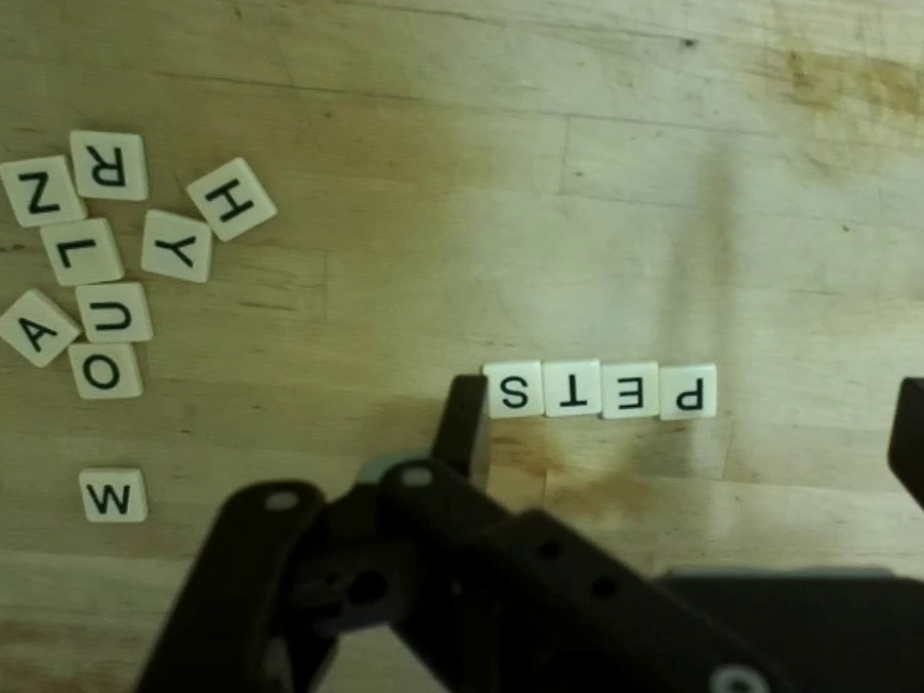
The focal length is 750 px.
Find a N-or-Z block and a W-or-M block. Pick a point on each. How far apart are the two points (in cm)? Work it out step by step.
N-or-Z block: at (42, 193), depth ≈ 21.5 cm
W-or-M block: at (112, 495), depth ≈ 25.0 cm
Gap in the image plane ≈ 9.4 cm
Depth gap = 25.0 − 21.5 = 3.5 cm
Straight-line distance = √(gap in the image plane² + depth gap²) = √(9.4² + 3.5²) = 10.0 cm
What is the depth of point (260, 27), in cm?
20.6
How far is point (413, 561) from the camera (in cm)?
11.2
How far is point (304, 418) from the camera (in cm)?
24.7
